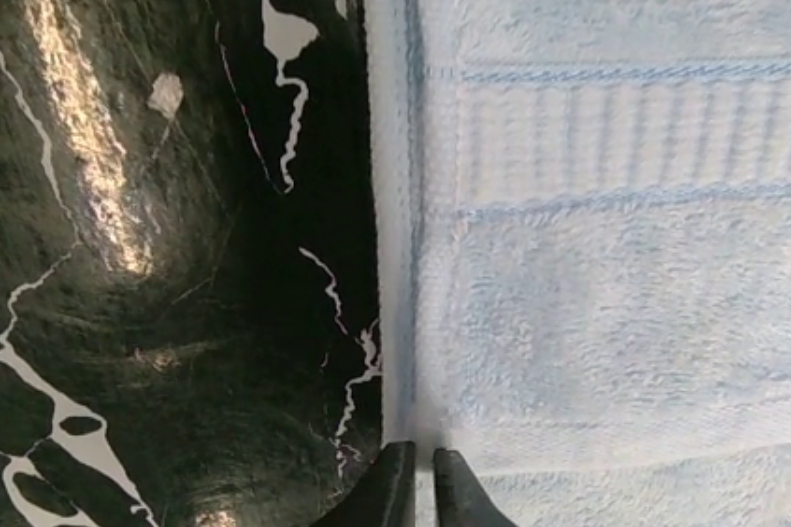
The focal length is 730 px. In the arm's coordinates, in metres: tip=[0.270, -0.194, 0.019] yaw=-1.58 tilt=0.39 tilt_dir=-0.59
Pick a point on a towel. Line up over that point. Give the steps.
Towel: at (702, 163)
Where the gripper would land: (423, 469)
Error right in the picture ≈ 0.048 m
Error up in the picture ≈ 0.060 m
Picture right, in the arm's axes = (cos(yaw), sin(yaw)) = (cos(-1.58), sin(-1.58)) = (-0.009, -1.000)
Picture up, in the arm's axes = (-sin(yaw), cos(yaw)) = (1.000, -0.009)
Move = error right · picture right + error up · picture up = 0.048 · (-0.009, -1.000) + 0.060 · (1.000, -0.009) = (0.060, -0.049) m
Goal = tip + move = (0.270, -0.194) + (0.060, -0.049) = (0.330, -0.243) m
Length of the move = √(0.060² + (-0.049)²) = 0.077 m
Lined up to begin with (within 0.02 m)? 0.077 ≥ 0.02, so no
